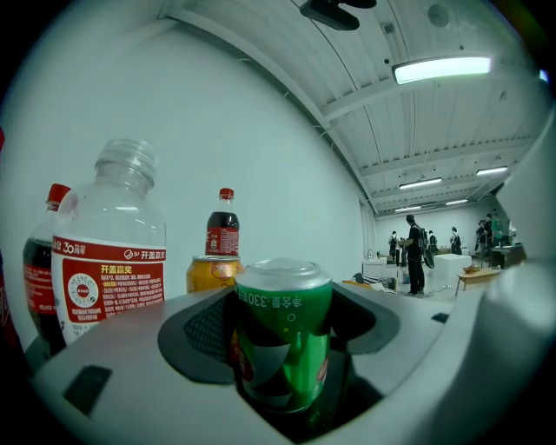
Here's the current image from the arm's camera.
Q: Tell me which of the spot at x=349, y=277 and the spot at x=295, y=315 is more distant from the lens.
A: The spot at x=349, y=277
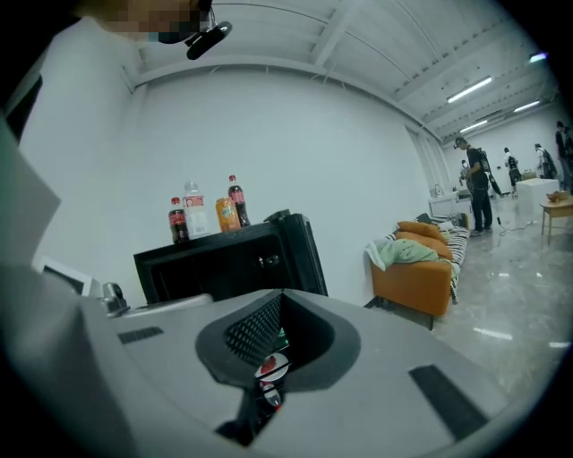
Q: Tell me which of the spot at x=393, y=178 and the spot at x=336, y=249 is more distant from the lens.
A: The spot at x=393, y=178
